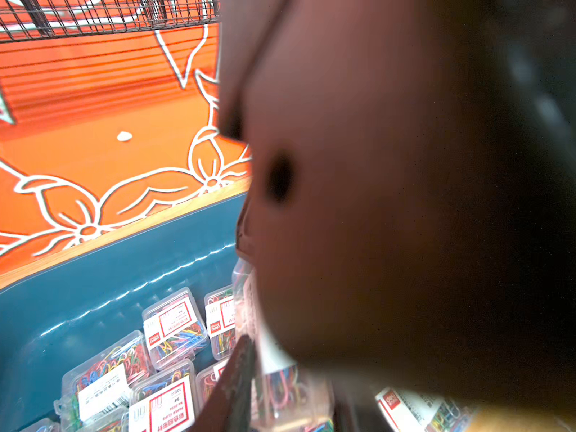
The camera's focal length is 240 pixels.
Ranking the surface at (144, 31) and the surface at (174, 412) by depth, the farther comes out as the surface at (144, 31).
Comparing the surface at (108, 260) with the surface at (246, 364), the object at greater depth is the surface at (108, 260).
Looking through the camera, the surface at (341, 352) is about 0.047 meters away.
